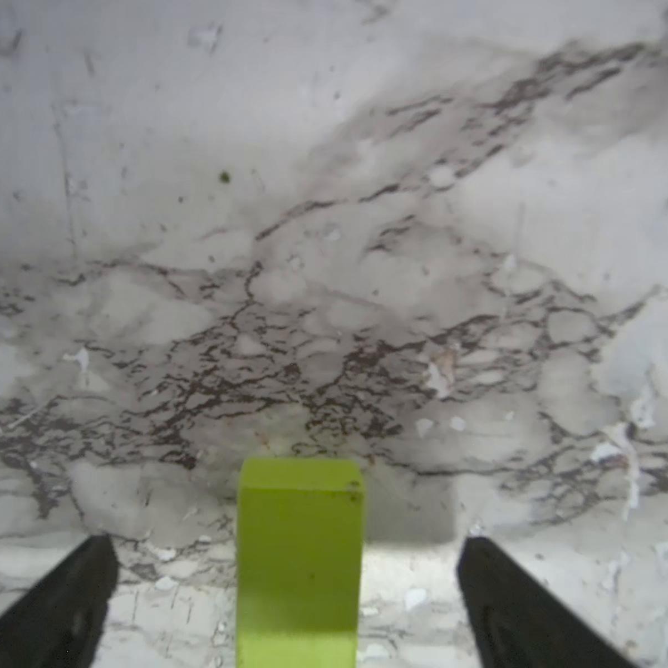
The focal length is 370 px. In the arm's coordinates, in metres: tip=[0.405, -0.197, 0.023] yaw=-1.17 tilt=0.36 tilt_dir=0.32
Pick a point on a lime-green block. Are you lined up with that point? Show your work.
Lime-green block: pixel (298, 566)
Spot straight below the gripper: (285, 552)
Gap right in the picture ≈ 0.003 m
Gap up in the picture ≈ 0.001 m
Picture right, in the arm's axes = (cos(yaw), sin(yaw)) = (cos(-1.17), sin(-1.17)) = (0.390, -0.921)
Picture up, in the arm's axes = (-sin(yaw), cos(yaw)) = (0.921, 0.390)
Move = gap right · picture right + gap up · picture up = 0.003 · (0.390, -0.921) + 0.001 · (0.921, 0.390) = (0.002, -0.002) m
Goal = tip + move = (0.405, -0.197) + (0.002, -0.002) = (0.407, -0.199) m
Distance to move = √(0.002² + (-0.002)²) = 0.003 m
Lined up (within 0.02 m)? 0.003 < 0.02, so yes
